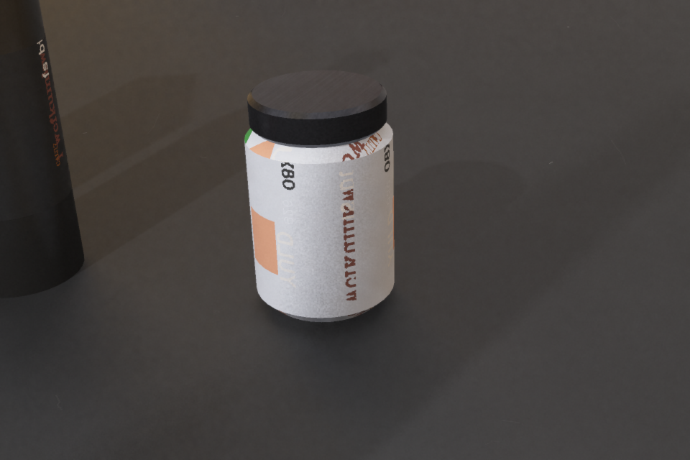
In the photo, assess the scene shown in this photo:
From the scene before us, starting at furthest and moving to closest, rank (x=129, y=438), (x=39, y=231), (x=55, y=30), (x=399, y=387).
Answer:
(x=55, y=30) → (x=39, y=231) → (x=399, y=387) → (x=129, y=438)

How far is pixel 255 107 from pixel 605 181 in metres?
0.245

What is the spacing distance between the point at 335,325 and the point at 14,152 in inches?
6.35

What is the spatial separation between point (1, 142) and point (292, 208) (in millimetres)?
134

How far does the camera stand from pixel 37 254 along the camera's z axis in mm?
446

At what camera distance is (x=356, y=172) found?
1.273ft

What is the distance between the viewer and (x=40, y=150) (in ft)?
1.415

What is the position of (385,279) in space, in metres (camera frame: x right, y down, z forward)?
(0.018, 0.022, 0.424)

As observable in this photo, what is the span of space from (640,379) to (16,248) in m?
0.280

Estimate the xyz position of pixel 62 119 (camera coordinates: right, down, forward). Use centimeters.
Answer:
(-19.7, -7.7, 66.6)

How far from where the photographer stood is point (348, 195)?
0.391 m

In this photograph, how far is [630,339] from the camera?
0.404m

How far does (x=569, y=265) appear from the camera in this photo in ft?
1.514

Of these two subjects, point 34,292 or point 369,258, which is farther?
point 34,292

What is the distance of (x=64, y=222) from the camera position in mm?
454

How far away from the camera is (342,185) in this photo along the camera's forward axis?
0.388 m

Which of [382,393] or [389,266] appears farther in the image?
[389,266]
